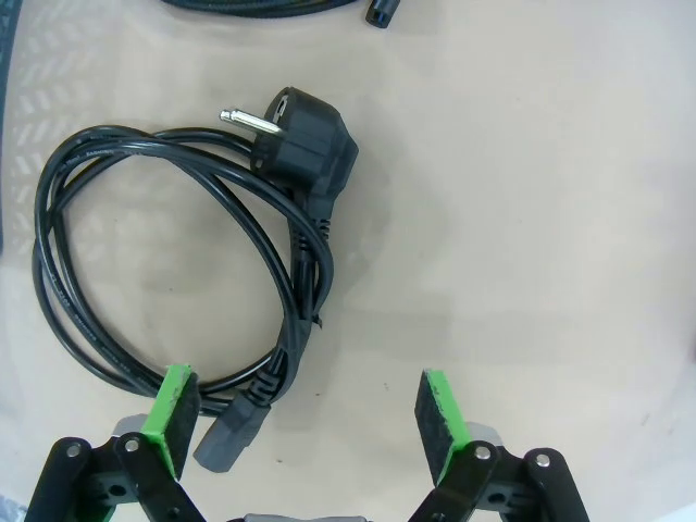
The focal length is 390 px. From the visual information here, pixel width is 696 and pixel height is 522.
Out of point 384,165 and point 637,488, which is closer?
point 384,165

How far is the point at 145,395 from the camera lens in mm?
207

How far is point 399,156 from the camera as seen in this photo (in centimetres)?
17.2

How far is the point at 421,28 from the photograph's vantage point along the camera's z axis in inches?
6.07

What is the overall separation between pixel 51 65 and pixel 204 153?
0.429 feet

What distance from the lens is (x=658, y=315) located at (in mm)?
196

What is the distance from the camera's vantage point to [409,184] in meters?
0.175

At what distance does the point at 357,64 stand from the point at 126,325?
0.183 m

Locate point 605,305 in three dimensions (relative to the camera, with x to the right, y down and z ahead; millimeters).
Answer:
(146, 21, 192)

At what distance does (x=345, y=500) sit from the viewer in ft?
0.762

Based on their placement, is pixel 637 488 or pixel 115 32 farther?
pixel 637 488

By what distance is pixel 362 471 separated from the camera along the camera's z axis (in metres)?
0.224

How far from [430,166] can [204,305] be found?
0.425 feet

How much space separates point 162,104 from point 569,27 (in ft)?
0.673

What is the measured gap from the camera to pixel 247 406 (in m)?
0.179

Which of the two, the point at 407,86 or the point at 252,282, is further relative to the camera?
the point at 252,282

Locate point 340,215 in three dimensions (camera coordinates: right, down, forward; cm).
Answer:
(-0.4, -2.4, 18.0)

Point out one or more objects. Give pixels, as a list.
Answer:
- black cable (65,295)
